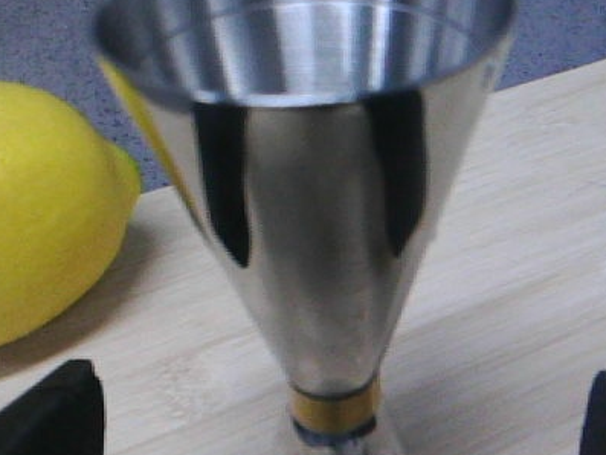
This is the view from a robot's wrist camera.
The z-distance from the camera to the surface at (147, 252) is 0.233 m.
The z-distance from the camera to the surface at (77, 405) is 0.105 m.
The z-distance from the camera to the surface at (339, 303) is 0.090 m.
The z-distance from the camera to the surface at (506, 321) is 0.201 m.
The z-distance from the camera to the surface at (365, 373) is 0.108 m.
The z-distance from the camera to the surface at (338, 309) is 0.091 m.
